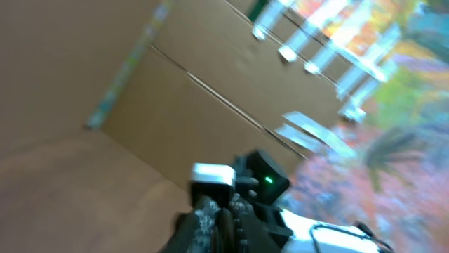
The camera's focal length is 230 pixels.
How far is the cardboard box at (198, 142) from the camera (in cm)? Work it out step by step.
Actual size ≈ 42.6 cm
Endpoints: (171, 180), (226, 103)
Apparent size = √((226 − 171)² + (180 − 103)²) = 95 px
Depth = focal length × actual size ÷ apparent size = 230 × 42.6 ÷ 95 = 103.1 cm
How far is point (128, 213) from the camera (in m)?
0.731
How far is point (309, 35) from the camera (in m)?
0.853
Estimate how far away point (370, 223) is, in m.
0.993
